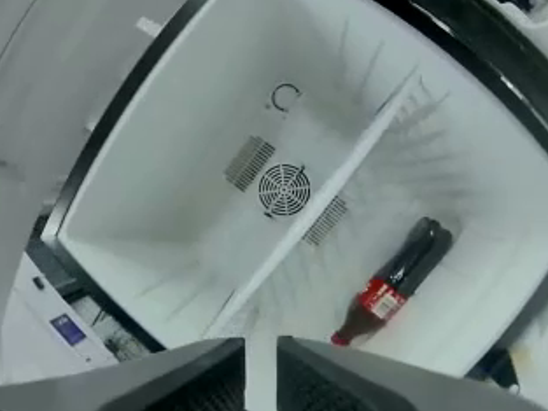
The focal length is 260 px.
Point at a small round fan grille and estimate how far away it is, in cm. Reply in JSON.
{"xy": [286, 189], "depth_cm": 40.1}
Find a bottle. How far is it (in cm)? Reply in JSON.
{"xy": [394, 277], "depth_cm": 34.3}
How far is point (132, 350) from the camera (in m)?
3.016
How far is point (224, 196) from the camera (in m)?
0.425
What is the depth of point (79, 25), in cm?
129.6
